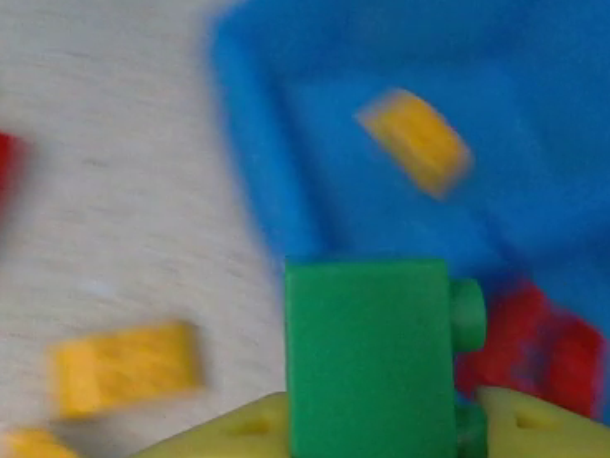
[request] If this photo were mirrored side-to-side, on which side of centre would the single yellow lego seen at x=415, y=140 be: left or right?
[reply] left
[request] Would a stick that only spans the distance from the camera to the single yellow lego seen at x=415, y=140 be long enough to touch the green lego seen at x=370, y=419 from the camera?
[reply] yes
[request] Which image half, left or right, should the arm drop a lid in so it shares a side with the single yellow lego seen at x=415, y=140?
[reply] right
